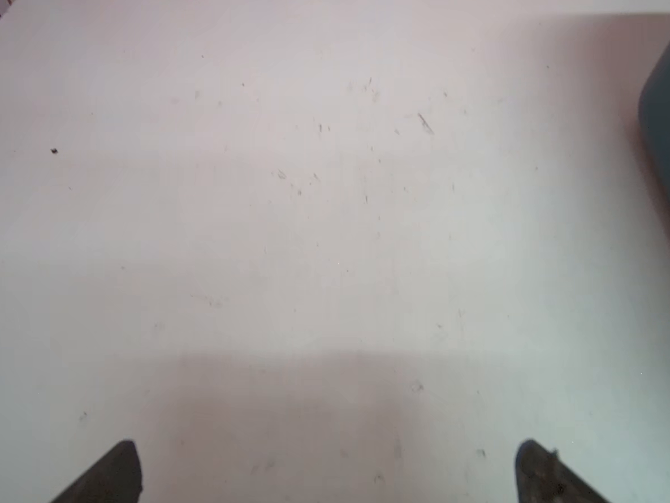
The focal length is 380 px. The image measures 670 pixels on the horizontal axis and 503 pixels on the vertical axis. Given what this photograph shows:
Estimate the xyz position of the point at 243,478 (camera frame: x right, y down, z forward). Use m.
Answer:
(-0.032, 0.074, 0.131)

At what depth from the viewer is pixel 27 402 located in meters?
0.143

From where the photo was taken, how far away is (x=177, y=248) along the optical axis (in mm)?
179

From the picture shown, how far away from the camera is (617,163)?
202 mm

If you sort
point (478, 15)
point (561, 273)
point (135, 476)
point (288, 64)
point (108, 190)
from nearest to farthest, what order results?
point (135, 476)
point (561, 273)
point (108, 190)
point (288, 64)
point (478, 15)

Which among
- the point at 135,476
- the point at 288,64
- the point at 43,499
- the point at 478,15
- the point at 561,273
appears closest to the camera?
the point at 135,476

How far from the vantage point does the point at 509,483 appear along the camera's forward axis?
0.131m

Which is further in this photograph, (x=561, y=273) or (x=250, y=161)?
(x=250, y=161)

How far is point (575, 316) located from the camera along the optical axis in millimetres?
160

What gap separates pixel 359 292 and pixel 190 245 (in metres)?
0.083

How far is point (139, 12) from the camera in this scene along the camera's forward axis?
0.294 m

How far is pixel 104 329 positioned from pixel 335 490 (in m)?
0.112

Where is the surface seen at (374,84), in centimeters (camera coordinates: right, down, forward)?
(2.4, -9.9, 24.1)

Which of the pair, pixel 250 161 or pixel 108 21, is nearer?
pixel 250 161

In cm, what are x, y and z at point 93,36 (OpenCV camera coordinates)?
(-18.2, -15.1, 27.7)

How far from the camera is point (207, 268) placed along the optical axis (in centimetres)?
17.3

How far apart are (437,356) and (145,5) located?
33.1cm

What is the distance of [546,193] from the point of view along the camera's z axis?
193 millimetres

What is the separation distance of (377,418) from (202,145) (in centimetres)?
16.4

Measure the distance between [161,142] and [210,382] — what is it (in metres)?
0.136

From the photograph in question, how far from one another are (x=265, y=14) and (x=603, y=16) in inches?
9.73

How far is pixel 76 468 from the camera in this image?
13.2cm

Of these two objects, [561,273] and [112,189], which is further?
[112,189]
